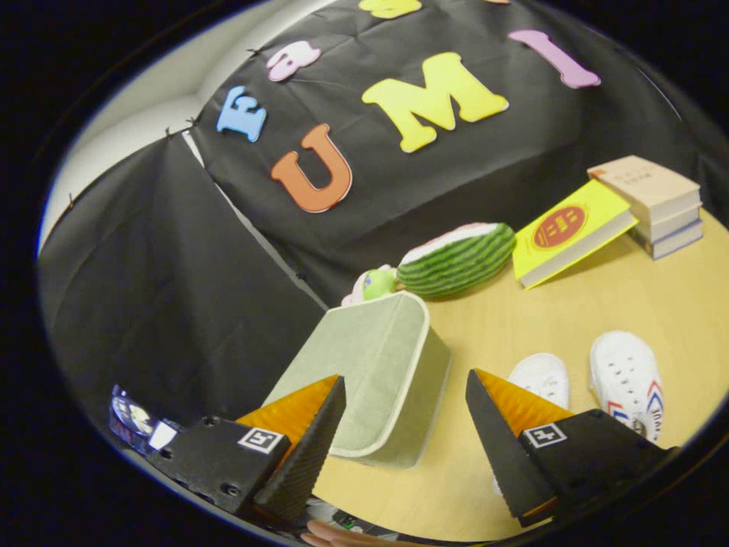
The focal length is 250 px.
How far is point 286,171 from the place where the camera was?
79.0cm

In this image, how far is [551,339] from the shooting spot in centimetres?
28.7

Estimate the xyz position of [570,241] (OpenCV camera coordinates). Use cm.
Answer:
(36.3, -7.0, 31.8)

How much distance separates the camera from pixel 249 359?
887mm

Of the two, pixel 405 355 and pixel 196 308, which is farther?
pixel 196 308

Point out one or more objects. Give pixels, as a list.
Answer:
- light wooden tabletop [639,304]

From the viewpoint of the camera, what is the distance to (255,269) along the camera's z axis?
39.16 inches

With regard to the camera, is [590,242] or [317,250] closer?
[590,242]

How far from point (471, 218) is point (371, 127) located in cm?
44.2

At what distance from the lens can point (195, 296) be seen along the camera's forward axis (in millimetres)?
812

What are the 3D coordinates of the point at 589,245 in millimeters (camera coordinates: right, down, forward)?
(386, -61, 286)

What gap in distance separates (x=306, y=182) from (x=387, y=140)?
332mm

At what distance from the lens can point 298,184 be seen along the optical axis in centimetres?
81.0

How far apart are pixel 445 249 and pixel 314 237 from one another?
580 mm

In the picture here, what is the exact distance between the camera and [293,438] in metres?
0.073

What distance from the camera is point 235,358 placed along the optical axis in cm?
85.4

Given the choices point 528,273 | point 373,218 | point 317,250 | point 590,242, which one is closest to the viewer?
point 590,242

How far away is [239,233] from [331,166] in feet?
1.784
